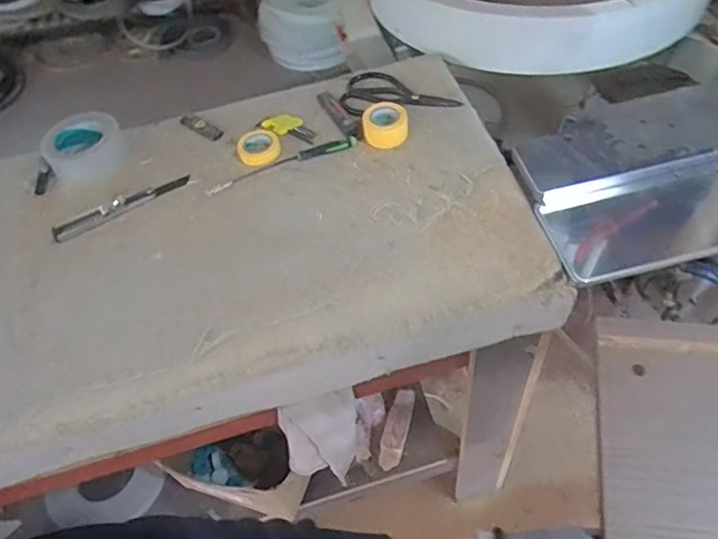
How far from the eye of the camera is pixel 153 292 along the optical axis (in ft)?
2.437

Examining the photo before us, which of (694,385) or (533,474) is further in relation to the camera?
(533,474)

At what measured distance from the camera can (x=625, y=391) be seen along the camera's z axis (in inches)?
18.05

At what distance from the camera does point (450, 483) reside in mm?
1313

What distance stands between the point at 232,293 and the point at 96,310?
0.170m

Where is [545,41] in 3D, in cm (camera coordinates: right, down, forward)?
(32.0, -39.1, 96.0)

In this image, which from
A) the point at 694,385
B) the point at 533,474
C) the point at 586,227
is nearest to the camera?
the point at 694,385

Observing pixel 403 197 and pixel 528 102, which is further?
pixel 528 102

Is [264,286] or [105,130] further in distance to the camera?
[105,130]

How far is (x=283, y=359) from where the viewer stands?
0.670m

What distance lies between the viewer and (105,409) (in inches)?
26.13

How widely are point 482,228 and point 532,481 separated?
36.34 inches

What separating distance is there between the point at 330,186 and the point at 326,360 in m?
0.268

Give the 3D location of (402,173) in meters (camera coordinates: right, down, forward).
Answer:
(0.063, -0.138, 0.814)

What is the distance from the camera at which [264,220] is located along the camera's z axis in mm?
795

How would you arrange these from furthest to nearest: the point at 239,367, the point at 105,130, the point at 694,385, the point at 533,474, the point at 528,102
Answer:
the point at 528,102 → the point at 533,474 → the point at 105,130 → the point at 239,367 → the point at 694,385

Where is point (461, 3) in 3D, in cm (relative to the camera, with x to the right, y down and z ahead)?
(19.1, -49.7, 105.3)

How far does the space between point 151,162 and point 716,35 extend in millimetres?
977

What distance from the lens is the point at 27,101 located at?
239.1 centimetres

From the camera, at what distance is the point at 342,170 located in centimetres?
83.3

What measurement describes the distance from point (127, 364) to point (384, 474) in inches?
26.45

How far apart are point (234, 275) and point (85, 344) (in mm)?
189

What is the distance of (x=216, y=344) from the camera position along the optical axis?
2.254 ft
